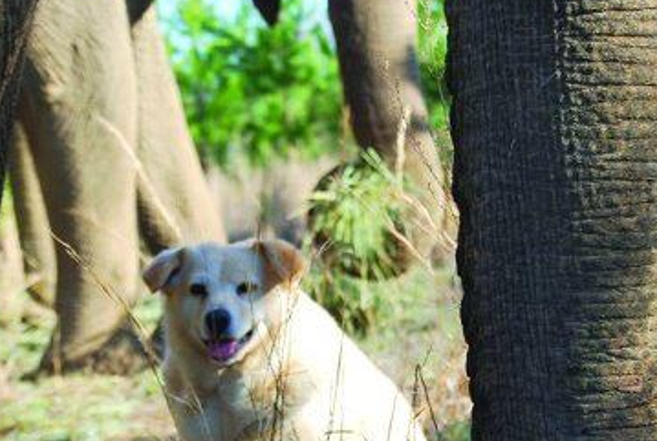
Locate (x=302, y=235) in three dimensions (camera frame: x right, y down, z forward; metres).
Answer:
(-0.09, 0.05, 7.19)

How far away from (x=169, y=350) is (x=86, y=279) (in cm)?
286

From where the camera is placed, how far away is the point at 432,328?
6.87 meters

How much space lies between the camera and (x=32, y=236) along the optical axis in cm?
956

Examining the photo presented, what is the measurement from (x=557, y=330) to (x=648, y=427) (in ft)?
0.57

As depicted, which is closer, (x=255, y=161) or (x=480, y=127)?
(x=480, y=127)

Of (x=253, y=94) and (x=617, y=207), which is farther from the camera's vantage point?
(x=253, y=94)

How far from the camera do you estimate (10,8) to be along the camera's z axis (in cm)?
328

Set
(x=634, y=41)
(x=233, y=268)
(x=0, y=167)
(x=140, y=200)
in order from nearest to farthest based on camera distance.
(x=634, y=41) → (x=0, y=167) → (x=233, y=268) → (x=140, y=200)

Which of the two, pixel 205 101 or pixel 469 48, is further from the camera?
pixel 205 101

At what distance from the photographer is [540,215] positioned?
8.07 feet

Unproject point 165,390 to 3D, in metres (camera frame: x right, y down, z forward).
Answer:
(-0.33, 0.35, 4.21)

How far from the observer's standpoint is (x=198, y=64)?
1595 cm

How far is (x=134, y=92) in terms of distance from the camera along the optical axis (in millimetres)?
7366

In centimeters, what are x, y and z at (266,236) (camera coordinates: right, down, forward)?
(-16, 4, 522)

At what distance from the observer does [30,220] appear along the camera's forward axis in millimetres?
9475

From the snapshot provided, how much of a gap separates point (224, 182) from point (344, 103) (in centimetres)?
775

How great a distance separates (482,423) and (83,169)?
15.9 ft

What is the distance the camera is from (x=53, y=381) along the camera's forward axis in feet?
24.8

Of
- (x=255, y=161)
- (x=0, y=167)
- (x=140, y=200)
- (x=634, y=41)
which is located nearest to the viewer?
(x=634, y=41)

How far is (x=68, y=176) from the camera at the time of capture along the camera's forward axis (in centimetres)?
729

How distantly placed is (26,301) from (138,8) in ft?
9.02

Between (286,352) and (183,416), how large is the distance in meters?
0.40
